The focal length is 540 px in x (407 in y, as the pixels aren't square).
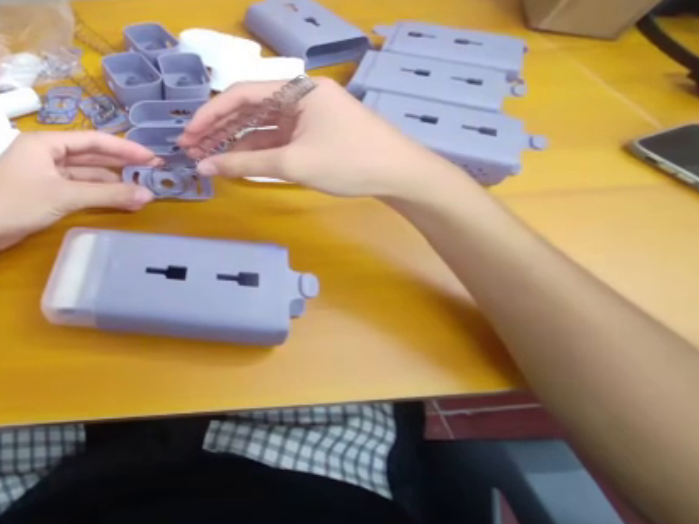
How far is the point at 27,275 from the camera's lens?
0.311 metres

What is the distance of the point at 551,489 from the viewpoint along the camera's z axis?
0.459 metres

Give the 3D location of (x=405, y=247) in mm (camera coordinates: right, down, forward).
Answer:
(35, -14, 409)

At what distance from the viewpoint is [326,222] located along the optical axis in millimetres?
409

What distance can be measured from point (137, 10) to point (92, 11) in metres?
0.049

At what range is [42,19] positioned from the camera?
16.58 inches

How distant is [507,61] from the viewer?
517 millimetres

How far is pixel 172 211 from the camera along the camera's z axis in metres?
0.377

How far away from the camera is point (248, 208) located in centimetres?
39.9

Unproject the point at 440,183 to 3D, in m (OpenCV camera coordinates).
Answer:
(0.045, -0.055, 0.312)

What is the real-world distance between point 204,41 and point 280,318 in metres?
0.352

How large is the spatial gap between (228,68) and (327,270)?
25.2cm

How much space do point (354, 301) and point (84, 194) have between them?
0.188 meters

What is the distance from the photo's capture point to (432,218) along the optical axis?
1.041ft

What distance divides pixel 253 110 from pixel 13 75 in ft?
0.873

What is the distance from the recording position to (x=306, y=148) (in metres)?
0.295

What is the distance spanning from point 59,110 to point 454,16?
474mm

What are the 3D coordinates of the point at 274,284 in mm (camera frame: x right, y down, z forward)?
(-41, 18, 316)
